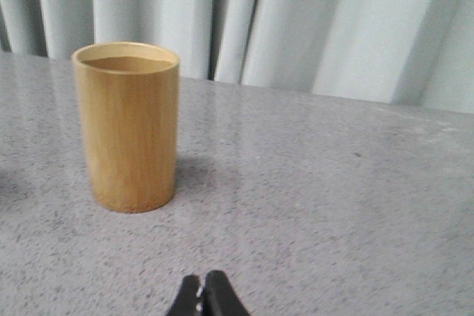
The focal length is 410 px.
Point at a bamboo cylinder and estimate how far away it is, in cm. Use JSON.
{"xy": [126, 80], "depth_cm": 29.7}
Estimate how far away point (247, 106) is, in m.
0.585
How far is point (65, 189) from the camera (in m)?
0.387
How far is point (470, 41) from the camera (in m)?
0.587
